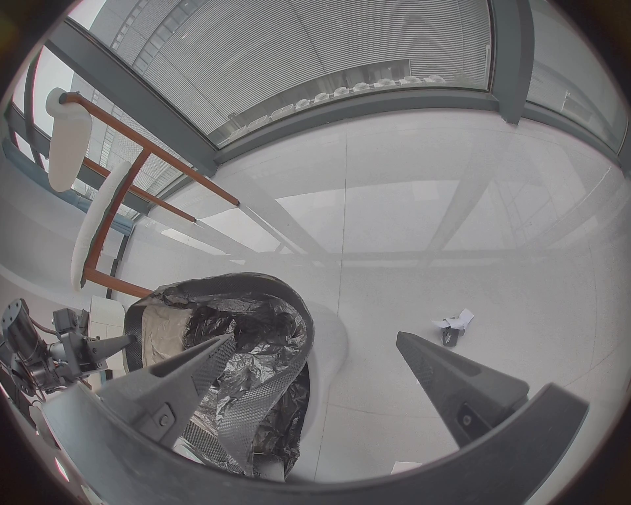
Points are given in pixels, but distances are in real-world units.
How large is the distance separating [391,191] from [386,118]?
328mm

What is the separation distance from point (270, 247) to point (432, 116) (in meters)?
0.68

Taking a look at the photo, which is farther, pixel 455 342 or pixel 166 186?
pixel 166 186

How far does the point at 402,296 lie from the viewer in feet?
1.03

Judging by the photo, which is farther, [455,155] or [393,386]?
[455,155]

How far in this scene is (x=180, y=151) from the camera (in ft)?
1.94

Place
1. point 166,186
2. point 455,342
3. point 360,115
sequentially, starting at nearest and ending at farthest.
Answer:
point 455,342 < point 360,115 < point 166,186

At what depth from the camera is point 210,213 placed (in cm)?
65.3

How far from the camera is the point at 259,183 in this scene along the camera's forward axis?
1.881 ft

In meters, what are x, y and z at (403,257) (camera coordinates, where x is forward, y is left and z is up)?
(0.333, -0.186, -0.007)

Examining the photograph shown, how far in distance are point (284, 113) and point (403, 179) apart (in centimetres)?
56.5

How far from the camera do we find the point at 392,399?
0.26 meters

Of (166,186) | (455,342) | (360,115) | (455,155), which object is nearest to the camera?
(455,342)

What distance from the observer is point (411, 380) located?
26.0 cm

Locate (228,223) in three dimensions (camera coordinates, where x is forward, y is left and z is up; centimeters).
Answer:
(57.5, 31.1, 11.1)

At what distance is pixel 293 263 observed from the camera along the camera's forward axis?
1.390 feet

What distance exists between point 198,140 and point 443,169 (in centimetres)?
99.8

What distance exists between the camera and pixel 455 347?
0.25 m

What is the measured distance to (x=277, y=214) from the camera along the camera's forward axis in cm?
49.1

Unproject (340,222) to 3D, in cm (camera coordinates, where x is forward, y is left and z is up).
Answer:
(40.6, -6.3, 7.6)

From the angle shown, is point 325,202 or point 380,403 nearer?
point 380,403

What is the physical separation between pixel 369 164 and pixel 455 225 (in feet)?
0.88

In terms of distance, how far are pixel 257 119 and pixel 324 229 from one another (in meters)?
0.62
